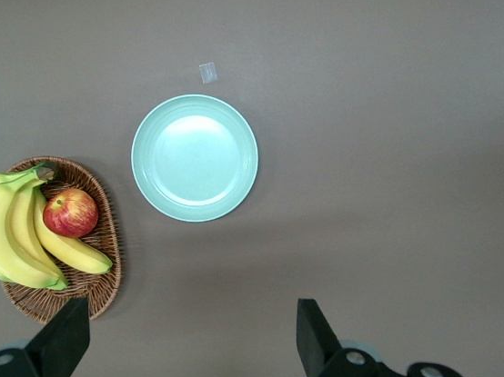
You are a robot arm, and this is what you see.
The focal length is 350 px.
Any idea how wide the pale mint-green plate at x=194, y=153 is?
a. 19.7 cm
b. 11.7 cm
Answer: a.
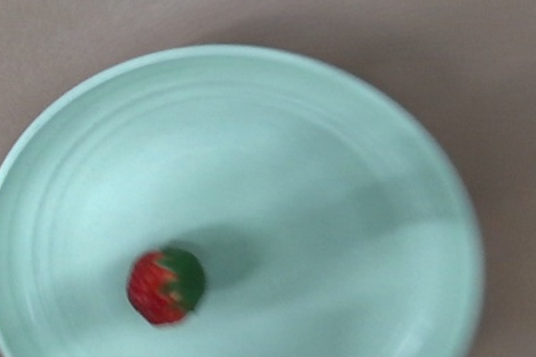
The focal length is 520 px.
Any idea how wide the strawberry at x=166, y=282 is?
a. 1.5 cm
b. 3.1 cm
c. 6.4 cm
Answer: b.
